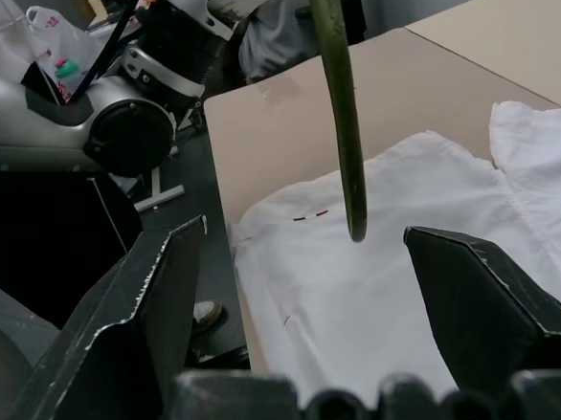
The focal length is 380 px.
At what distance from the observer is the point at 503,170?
0.35m

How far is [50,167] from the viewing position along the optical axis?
30.3cm

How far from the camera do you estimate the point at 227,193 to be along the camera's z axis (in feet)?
1.45

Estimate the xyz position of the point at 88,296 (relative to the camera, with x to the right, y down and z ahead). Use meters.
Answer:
(-0.032, 0.014, 0.063)

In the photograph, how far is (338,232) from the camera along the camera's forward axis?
0.36 metres

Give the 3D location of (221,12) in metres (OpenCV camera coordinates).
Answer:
(-0.043, -0.143, 0.272)

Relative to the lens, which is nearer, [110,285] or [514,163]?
[110,285]

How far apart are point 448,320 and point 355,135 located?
0.150 feet

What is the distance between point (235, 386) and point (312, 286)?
278mm

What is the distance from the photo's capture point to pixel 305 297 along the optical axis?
12.49 inches

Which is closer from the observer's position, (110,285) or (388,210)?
(110,285)

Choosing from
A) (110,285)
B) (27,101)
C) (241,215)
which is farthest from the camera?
(241,215)

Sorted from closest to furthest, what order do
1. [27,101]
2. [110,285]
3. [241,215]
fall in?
[110,285]
[27,101]
[241,215]

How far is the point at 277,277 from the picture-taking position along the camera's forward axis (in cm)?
34.0

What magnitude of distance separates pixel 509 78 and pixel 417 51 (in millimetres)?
167

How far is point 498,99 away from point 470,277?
44.1cm

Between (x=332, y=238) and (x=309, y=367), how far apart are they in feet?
0.41

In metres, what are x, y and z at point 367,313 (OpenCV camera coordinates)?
(0.067, 0.080, 0.293)

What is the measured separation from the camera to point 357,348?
275 millimetres

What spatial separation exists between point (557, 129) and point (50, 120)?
1.481 feet

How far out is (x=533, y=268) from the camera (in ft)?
0.90

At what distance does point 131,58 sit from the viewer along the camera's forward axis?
0.28 metres

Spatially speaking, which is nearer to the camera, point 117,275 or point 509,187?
point 117,275
